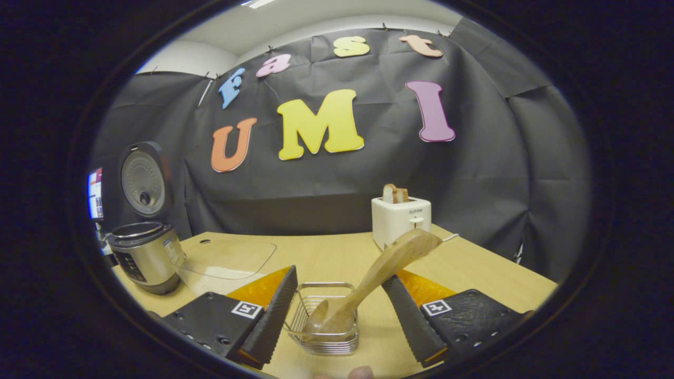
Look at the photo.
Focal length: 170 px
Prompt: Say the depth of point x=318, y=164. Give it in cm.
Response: 63.8 centimeters.

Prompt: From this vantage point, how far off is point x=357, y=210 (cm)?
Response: 64.8 centimeters.

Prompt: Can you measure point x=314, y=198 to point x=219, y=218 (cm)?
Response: 58.1 centimeters.

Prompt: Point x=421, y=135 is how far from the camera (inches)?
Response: 20.3 inches.

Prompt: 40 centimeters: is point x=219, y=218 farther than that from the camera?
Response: Yes.

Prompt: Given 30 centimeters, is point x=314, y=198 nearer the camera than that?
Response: No.

